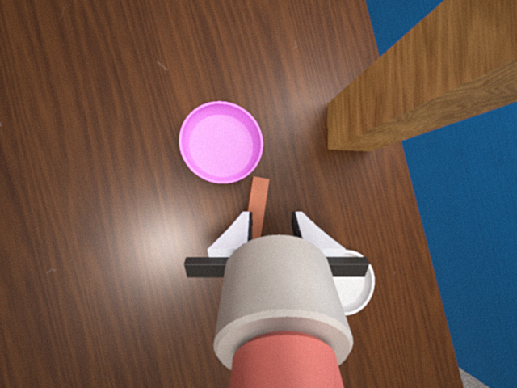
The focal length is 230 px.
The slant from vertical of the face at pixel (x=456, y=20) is 0 deg.
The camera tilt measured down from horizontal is 78 deg.
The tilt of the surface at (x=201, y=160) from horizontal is 0 deg.
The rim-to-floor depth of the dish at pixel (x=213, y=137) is 11 mm.
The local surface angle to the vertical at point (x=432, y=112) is 0 deg.
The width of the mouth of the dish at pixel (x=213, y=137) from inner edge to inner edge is 63 mm.
